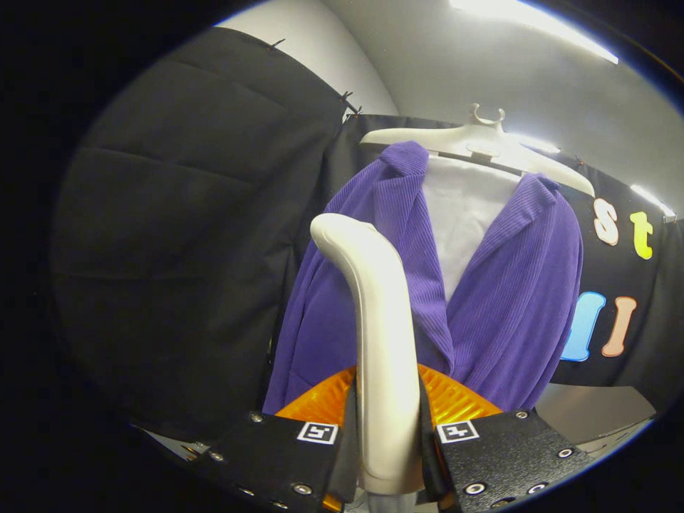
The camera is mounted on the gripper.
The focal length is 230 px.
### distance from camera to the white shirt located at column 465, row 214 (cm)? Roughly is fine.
It's roughly 25 cm from the lens.

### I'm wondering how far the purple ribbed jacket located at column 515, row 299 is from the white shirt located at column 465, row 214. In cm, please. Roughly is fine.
Somewhere around 13 cm.

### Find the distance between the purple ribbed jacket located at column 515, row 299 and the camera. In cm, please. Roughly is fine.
The camera is 19 cm from the purple ribbed jacket located at column 515, row 299.

